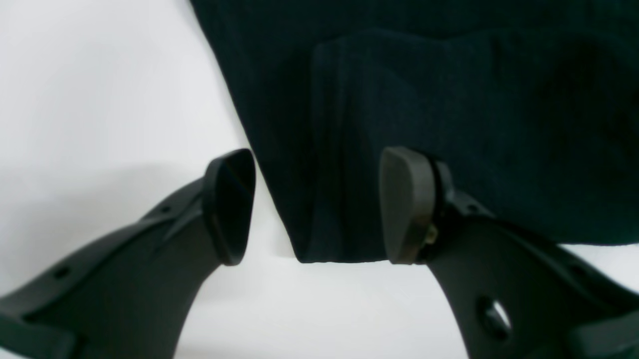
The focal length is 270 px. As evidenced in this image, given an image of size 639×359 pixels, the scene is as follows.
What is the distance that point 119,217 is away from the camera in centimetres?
20.5

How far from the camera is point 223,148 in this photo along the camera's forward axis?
7.25 inches

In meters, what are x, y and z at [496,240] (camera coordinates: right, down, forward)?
(0.041, 0.014, 0.065)

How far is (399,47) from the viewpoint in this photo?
0.145m

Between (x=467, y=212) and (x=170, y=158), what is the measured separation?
0.192 m

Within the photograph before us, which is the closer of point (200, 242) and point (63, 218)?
point (200, 242)

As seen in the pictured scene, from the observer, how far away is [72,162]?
208mm

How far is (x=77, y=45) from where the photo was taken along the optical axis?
0.652 feet

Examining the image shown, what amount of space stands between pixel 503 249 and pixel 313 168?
10.5 cm

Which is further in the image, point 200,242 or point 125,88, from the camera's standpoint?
point 125,88

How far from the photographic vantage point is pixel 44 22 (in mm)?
202

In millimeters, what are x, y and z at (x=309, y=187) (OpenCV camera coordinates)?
(-9, 3, 156)

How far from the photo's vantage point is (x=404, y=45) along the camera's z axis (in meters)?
0.146

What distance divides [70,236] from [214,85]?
173 millimetres

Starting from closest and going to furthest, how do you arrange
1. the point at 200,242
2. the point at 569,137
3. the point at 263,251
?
1. the point at 200,242
2. the point at 569,137
3. the point at 263,251

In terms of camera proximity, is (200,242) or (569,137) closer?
(200,242)

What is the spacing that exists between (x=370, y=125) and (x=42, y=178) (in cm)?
26.3

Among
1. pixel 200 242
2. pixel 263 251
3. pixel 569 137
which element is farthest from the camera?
pixel 263 251

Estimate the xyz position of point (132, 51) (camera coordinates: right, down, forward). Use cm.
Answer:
(-13.7, -9.3, 19.1)

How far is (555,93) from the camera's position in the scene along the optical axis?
136 mm

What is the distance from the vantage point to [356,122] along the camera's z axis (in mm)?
145

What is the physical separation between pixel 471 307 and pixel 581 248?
116 mm

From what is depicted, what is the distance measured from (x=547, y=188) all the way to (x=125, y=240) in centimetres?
18.1
